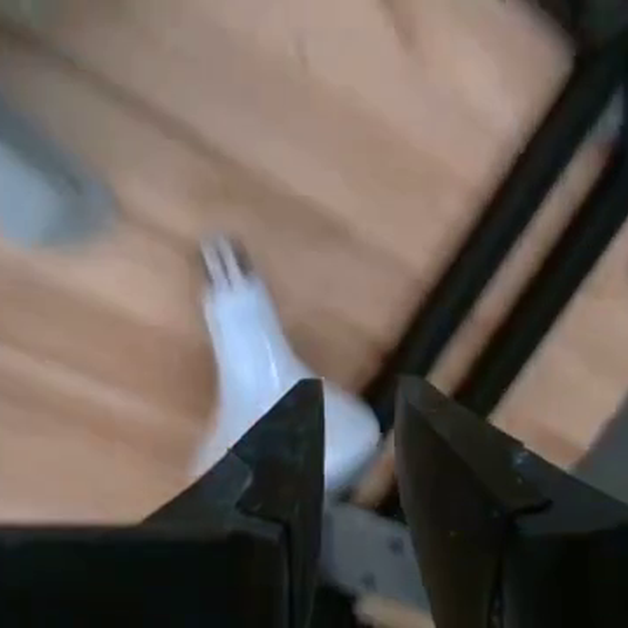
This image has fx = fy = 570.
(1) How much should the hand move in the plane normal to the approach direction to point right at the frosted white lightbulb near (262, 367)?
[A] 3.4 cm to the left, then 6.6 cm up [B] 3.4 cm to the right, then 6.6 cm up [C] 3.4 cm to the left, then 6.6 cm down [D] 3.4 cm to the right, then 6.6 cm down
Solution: [C]
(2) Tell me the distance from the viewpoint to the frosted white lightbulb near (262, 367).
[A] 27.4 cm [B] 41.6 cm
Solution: [A]
